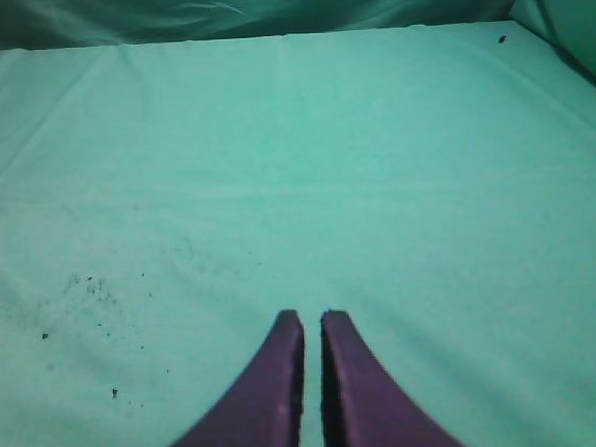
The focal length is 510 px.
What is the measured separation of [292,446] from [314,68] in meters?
0.512

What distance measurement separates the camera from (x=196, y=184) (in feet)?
1.301

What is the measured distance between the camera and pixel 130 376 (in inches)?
10.62

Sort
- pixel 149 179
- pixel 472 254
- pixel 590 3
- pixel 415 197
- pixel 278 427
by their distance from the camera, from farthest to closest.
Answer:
pixel 590 3 > pixel 149 179 > pixel 415 197 > pixel 472 254 > pixel 278 427

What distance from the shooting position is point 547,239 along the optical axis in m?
0.314

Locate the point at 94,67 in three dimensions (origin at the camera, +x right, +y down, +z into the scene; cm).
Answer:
(-23.9, -18.3, 60.2)

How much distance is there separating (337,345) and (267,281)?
0.709ft

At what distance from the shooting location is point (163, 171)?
41.5 centimetres

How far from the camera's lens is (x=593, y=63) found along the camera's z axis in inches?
18.18

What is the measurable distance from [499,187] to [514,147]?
0.185 feet

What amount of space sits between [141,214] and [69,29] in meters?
0.421

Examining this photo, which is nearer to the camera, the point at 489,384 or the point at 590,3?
the point at 489,384

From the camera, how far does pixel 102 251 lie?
0.347 m

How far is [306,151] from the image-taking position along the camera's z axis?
417mm

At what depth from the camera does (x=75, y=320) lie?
0.993ft

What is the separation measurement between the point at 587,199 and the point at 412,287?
145mm

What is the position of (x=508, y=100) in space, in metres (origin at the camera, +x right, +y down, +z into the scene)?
(0.189, -0.111, 0.451)

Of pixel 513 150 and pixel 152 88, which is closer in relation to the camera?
pixel 513 150

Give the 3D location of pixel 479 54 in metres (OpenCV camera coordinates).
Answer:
(0.192, -0.179, 0.529)

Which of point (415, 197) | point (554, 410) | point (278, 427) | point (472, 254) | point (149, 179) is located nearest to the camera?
point (278, 427)

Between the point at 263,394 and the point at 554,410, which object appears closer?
the point at 263,394

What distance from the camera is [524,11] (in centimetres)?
57.8

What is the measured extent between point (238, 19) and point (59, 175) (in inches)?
13.10
